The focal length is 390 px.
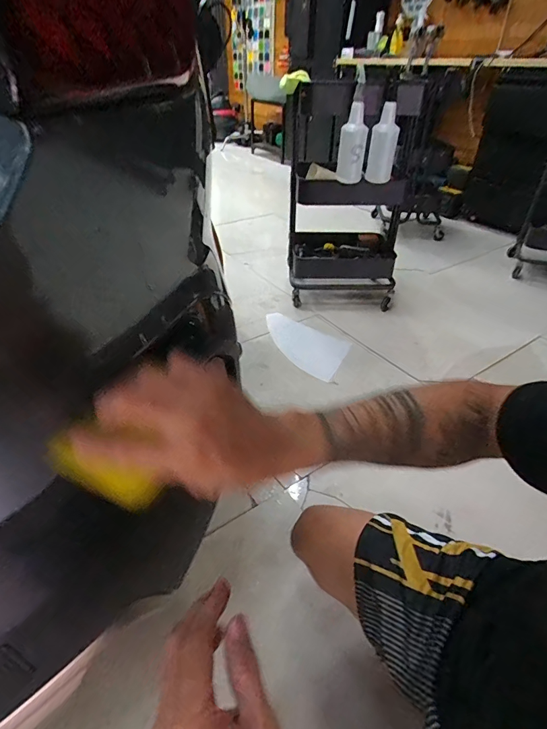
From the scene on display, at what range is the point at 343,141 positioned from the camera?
1292 millimetres

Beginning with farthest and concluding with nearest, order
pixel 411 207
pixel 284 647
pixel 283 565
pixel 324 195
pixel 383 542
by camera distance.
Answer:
pixel 411 207, pixel 324 195, pixel 283 565, pixel 284 647, pixel 383 542

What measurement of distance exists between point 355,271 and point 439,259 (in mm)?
891

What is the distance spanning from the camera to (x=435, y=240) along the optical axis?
7.439 ft

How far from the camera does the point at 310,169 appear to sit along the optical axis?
144.4 cm

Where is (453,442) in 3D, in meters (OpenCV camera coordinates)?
(0.152, 0.066, 0.328)

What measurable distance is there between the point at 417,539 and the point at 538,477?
0.254 meters

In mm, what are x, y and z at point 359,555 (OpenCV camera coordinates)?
(130, 288, 585)

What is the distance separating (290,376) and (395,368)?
1.160ft

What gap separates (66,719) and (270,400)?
32.90 inches

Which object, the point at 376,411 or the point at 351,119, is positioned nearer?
the point at 376,411

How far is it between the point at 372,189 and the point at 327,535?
3.903 feet

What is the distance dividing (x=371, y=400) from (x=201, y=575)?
595 mm

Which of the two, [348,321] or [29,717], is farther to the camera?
[348,321]

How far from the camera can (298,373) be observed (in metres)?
1.322

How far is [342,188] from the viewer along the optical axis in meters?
1.391

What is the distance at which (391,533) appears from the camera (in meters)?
0.580

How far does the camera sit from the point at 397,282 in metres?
1.685

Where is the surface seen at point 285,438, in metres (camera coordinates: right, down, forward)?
(0.009, 0.053, 0.281)

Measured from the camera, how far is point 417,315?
5.306 feet

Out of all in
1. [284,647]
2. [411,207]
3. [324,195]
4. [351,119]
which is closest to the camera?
[284,647]

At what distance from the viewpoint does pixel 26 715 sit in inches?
11.40
